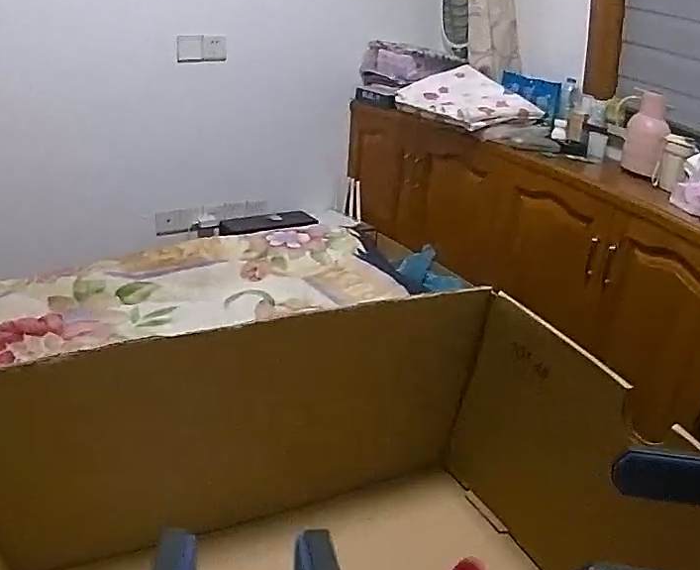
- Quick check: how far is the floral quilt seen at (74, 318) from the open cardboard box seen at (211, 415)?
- 0.88 meters
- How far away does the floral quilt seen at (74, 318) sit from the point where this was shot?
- 1.04 meters
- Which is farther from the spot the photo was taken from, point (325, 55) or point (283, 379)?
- point (325, 55)
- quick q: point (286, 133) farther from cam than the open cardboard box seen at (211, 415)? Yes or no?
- yes
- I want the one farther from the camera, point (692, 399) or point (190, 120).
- point (190, 120)
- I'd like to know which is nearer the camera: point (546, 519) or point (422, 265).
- point (546, 519)
